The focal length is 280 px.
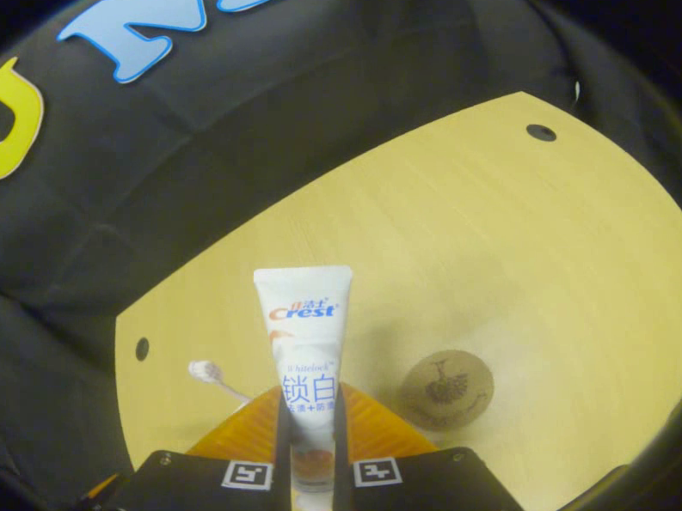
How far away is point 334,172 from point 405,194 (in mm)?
150

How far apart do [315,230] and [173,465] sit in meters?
0.37

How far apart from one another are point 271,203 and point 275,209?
0.173 ft

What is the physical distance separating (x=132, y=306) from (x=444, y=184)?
0.68 metres

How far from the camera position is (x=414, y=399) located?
0.23 meters

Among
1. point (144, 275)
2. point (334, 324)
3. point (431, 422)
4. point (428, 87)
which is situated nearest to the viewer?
point (334, 324)

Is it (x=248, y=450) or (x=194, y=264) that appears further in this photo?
(x=194, y=264)

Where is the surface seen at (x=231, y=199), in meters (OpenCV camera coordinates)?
(-0.197, -0.120, 0.469)

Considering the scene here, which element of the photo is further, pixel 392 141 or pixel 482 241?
pixel 392 141

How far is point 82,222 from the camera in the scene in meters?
0.35

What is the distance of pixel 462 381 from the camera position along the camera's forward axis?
21.9 centimetres

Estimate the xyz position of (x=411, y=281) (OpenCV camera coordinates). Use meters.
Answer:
(0.080, 0.032, 0.302)

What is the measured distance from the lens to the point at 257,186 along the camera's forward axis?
0.47m

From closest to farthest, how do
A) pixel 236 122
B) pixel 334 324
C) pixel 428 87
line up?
pixel 334 324, pixel 236 122, pixel 428 87

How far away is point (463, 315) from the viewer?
25.8 cm

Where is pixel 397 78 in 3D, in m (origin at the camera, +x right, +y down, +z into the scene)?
(0.109, -0.351, 0.381)

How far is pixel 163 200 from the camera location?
1.346 ft

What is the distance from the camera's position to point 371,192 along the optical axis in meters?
0.40

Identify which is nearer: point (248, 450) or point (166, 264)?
point (248, 450)

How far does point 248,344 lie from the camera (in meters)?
0.33

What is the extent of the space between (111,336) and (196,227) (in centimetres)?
52.6

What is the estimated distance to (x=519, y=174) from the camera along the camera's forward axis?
12.60 inches

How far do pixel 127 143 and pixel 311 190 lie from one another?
32.8 centimetres
